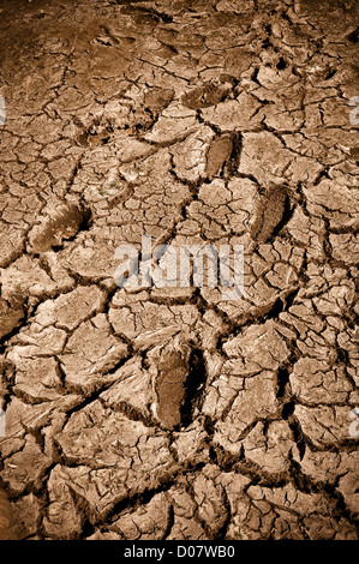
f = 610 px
What's the grasp width for the footprint in mud at [178, 384] (m)? Answer in JSON.
Answer: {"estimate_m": 0.11}
